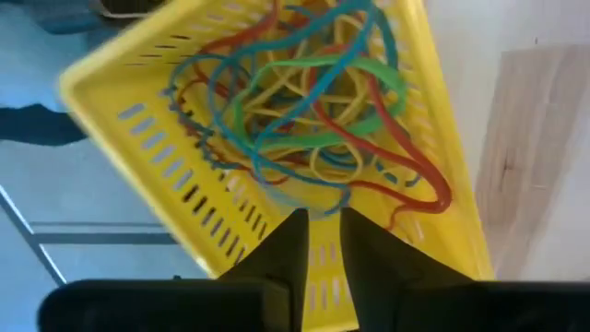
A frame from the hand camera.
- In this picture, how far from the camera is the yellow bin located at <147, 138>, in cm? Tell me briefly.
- Roughly 12.5 cm from the viewpoint.
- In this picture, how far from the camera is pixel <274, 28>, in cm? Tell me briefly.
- 12.2 cm.
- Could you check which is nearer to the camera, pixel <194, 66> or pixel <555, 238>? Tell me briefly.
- pixel <194, 66>
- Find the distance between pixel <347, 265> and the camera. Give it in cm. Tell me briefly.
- 9.6 cm from the camera.
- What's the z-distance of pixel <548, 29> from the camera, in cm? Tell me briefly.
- Pixel <548, 29> sits about 12.4 cm away.
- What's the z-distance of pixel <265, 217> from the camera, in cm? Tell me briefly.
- Roughly 18.1 cm from the viewpoint.
